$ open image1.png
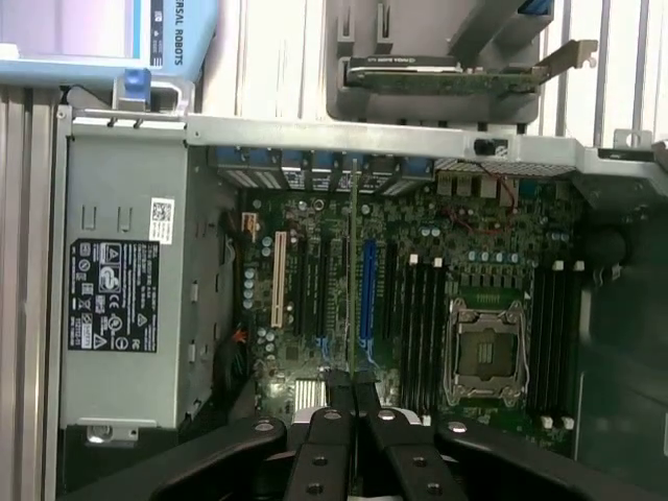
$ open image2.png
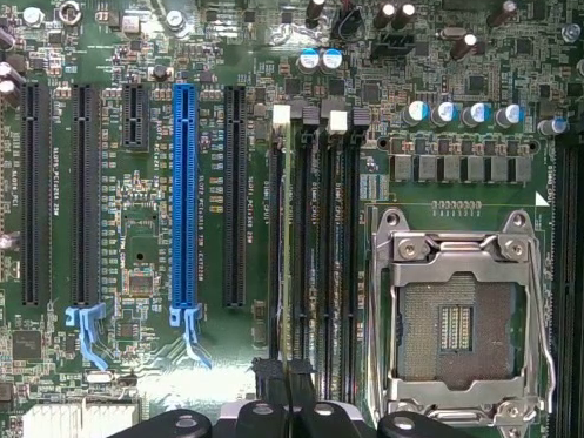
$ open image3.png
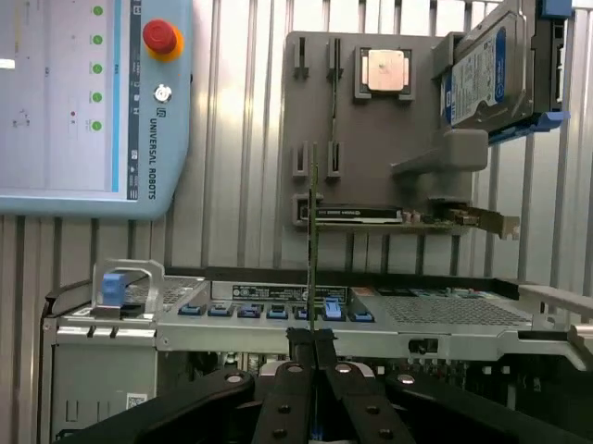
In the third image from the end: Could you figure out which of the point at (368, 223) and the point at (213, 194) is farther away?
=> point at (368, 223)
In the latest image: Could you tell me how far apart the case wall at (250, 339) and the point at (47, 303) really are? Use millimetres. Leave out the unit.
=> 132
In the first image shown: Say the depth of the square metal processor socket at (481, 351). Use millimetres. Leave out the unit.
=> 387
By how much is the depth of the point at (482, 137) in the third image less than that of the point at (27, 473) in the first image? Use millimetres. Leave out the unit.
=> 123
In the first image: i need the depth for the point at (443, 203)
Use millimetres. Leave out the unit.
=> 385
